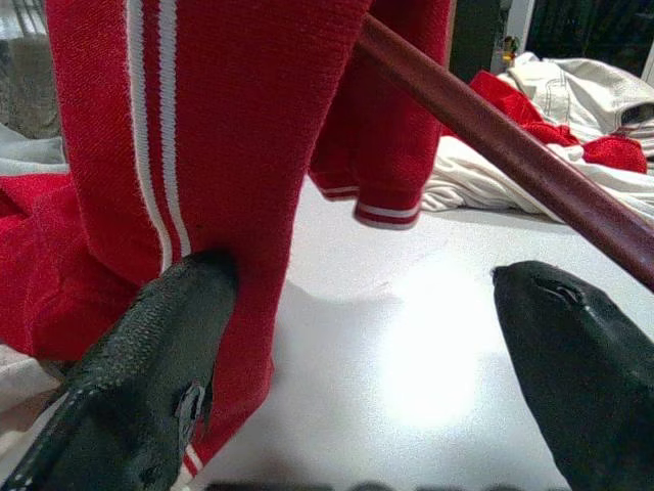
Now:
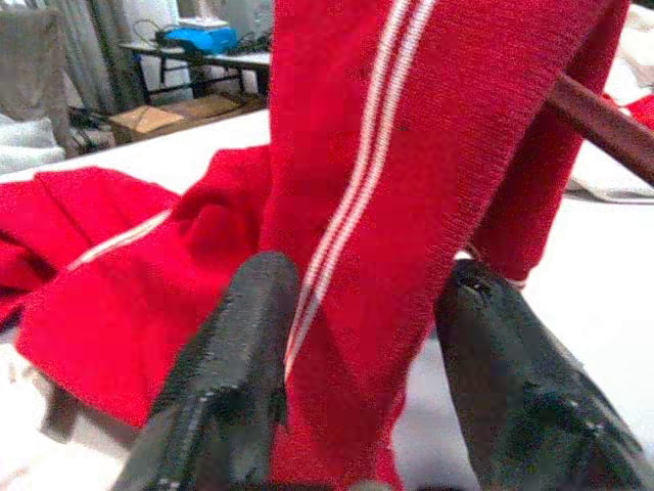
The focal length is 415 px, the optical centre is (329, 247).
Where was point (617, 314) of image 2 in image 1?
hidden
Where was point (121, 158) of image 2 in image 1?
hidden
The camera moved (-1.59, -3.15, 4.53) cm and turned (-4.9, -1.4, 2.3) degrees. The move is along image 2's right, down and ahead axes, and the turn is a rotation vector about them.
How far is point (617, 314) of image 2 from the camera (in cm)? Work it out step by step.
Same point in image 1: hidden, so can't triangulate
Depth by eye ≈ 25.5 cm
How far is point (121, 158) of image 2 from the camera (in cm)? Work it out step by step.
Same point in image 1: hidden, so can't triangulate
Depth by eye ≈ 52.4 cm
